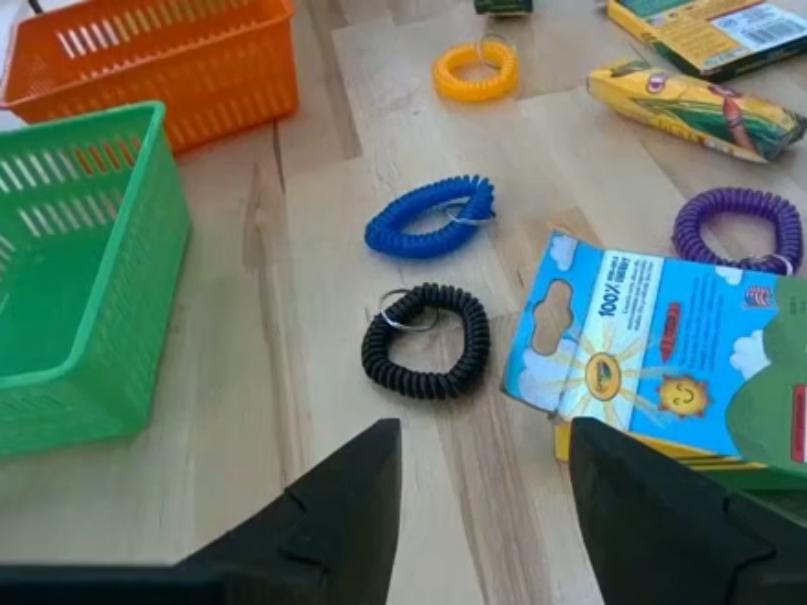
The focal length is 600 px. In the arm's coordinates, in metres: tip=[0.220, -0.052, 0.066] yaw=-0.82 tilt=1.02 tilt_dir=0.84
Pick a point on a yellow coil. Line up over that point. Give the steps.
Yellow coil: pixel (463, 90)
Spot straight below the gripper: (510, 573)
Error right in the image ≈ -0.006 m
Error up in the image ≈ 0.253 m
Image right, in the arm's axes = (cos(yaw), sin(yaw)) = (cos(-0.82), sin(-0.82)) = (0.682, -0.731)
Image up, in the arm's axes = (-sin(yaw), cos(yaw)) = (0.731, 0.682)
Move = error right × image right + error up × image up = -0.006 × (0.682, -0.731) + 0.253 × (0.731, 0.682) = (0.181, 0.177) m
Goal = tip + move = (0.220, -0.052) + (0.181, 0.177) = (0.401, 0.125) m
Length of the move = √(0.181² + 0.177²) = 0.253 m
Lined up already (within 0.02 m)? 0.253 ≥ 0.02, so no
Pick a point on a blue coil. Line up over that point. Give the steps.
Blue coil: pixel (415, 246)
Spot straight below the gripper: (510, 573)
Error right in the image ≈ -0.029 m
Error up in the image ≈ 0.134 m
Image right, in the arm's axes = (cos(yaw), sin(yaw)) = (cos(-0.82), sin(-0.82)) = (0.682, -0.731)
Image up, in the arm's axes = (-sin(yaw), cos(yaw)) = (0.731, 0.682)
Move = error right × image right + error up × image up = -0.029 × (0.682, -0.731) + 0.134 × (0.731, 0.682) = (0.078, 0.113) m
Goal = tip + move = (0.220, -0.052) + (0.078, 0.113) = (0.298, 0.061) m
Length of the move = √(0.078² + 0.113²) = 0.137 m
Lined up already (within 0.02 m)? 0.137 ≥ 0.02, so no
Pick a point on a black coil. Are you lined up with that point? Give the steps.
Black coil: pixel (415, 384)
Spot straight below the gripper: (510, 573)
Error right in the image ≈ -0.028 m
Error up in the image ≈ 0.063 m
Image right, in the arm's axes = (cos(yaw), sin(yaw)) = (cos(-0.82), sin(-0.82)) = (0.682, -0.731)
Image up, in the arm's axes = (-sin(yaw), cos(yaw)) = (0.731, 0.682)
Move = error right × image right + error up × image up = -0.028 × (0.682, -0.731) + 0.063 × (0.731, 0.682) = (0.027, 0.063) m
Goal = tip + move = (0.220, -0.052) + (0.027, 0.063) = (0.247, 0.011) m
Length of the move = √(0.027² + 0.063²) = 0.069 m
Lined up (within 0.02 m)? 0.069 ≥ 0.02, so no
